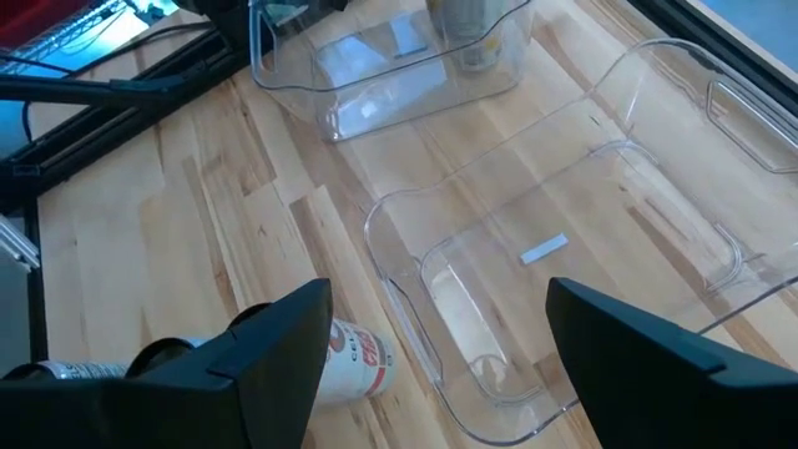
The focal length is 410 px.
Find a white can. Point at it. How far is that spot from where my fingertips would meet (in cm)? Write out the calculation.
Where the fingertips would meet: pixel (445, 293), depth ≈ 10.9 cm
White can: pixel (358, 373), depth ≈ 26.2 cm
Ahead = object depth - fingertip depth = 26.2 - 10.9 = 15.3 cm
Right of the fingertips ≈ -4.1 cm
Down from the fingertips ≈ 7.9 cm
Distance = sqrt(ahead^2 + right^2 + down^2) = sqrt(15.3^2 + (-4.1)^2 + 7.9^2) = 17.7 cm
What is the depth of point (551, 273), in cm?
33.6
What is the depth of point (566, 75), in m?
0.396
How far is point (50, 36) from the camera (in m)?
1.850
